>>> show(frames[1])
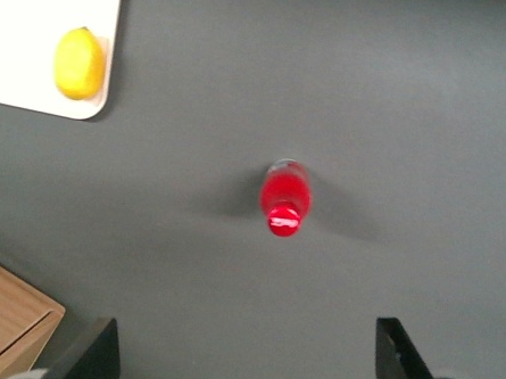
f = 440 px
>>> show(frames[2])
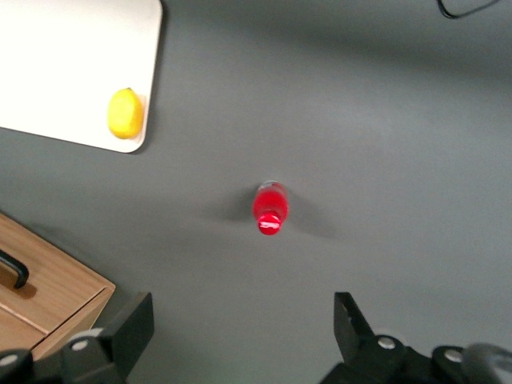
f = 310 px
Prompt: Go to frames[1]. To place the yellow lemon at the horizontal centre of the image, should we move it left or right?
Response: Right

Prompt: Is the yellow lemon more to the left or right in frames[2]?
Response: Left

